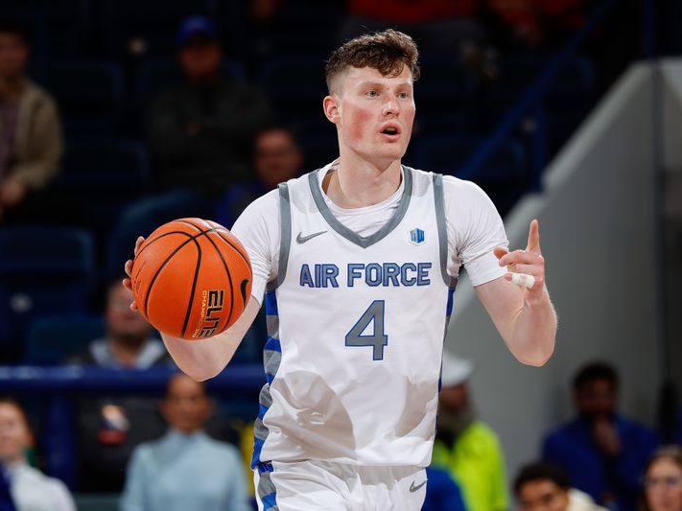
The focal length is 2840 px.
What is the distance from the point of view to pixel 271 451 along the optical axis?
7.91 m

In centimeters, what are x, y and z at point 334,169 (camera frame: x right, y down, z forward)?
(-2, -25, 822)

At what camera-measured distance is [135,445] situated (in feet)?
46.1

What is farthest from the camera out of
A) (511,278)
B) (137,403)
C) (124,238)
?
(124,238)

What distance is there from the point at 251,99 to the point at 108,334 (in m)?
3.48

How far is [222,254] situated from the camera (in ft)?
24.8

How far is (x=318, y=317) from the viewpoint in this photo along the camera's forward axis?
25.5 feet

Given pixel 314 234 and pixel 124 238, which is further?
pixel 124 238

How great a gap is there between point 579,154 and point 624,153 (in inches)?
31.2

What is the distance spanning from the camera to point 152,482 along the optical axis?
13391 mm

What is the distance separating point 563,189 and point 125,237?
9.19ft

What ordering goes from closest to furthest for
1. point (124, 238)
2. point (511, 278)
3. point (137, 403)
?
1. point (511, 278)
2. point (137, 403)
3. point (124, 238)

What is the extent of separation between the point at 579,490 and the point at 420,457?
26.1 ft

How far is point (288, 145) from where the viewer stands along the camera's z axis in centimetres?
1651

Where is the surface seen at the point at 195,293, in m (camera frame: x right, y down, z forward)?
(-0.38, 0.10, 7.39)

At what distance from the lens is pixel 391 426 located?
25.4ft

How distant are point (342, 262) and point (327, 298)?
11 cm

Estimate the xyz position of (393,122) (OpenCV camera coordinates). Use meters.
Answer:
(0.14, -0.36, 7.70)

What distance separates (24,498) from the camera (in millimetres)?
13120

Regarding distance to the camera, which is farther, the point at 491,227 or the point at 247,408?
the point at 247,408

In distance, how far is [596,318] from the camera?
60.4ft

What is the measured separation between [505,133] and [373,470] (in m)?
9.01

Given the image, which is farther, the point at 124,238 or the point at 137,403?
the point at 124,238
